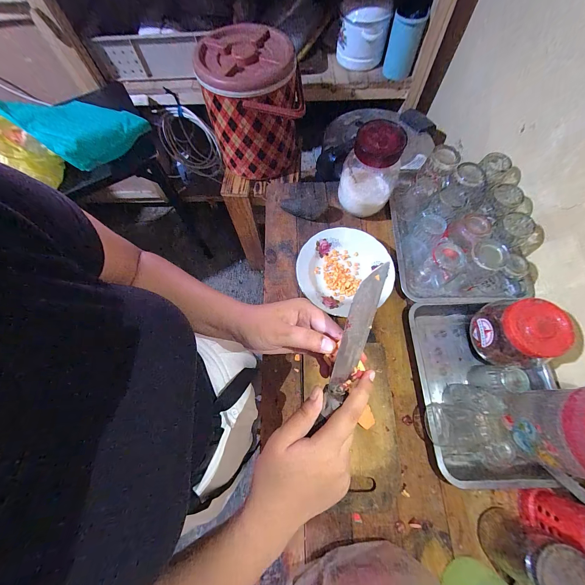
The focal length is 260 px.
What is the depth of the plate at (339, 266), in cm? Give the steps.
Edges: (295, 272), (395, 272)
Actual size ≈ 23.6 cm
Size in pixels = 395 − 295 = 100 px
Depth = focal length × actual size / size in pixels = 260 × 23.6 / 100 = 61.4 cm
